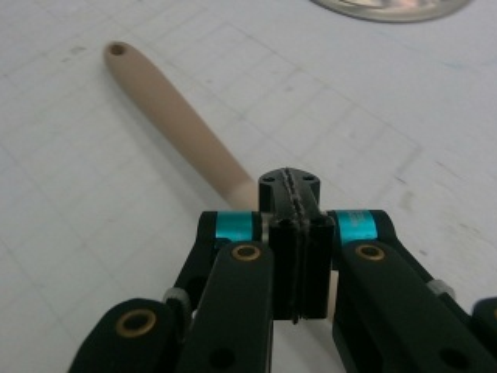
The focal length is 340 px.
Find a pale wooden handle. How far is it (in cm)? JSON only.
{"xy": [145, 84], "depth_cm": 17.6}
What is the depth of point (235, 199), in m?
0.144
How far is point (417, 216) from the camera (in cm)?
14.8
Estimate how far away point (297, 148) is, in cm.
16.5
